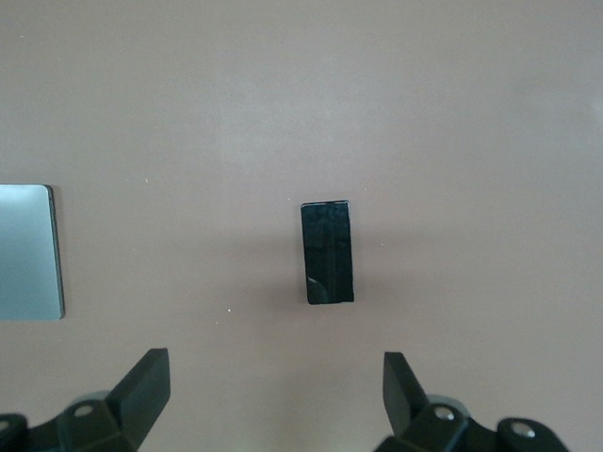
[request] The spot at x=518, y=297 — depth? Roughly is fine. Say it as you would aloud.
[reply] Five hundred sixty-six millimetres
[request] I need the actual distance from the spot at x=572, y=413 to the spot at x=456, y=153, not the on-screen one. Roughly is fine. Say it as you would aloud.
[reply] Four hundred seventy-five millimetres
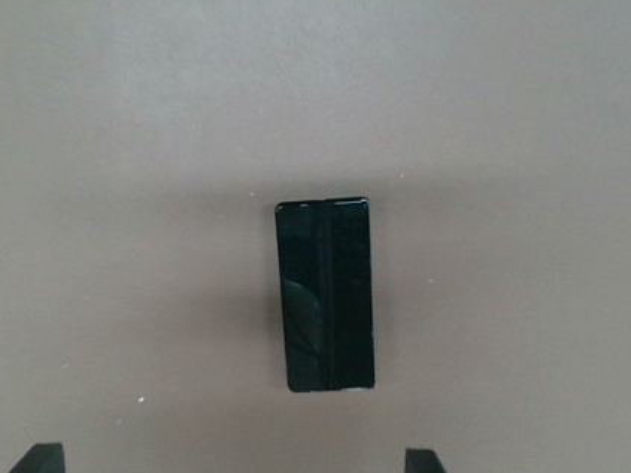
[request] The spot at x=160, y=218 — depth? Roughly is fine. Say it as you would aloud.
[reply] Four hundred forty millimetres
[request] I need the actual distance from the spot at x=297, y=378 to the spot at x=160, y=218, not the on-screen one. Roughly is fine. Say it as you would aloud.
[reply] One hundred sixty-nine millimetres
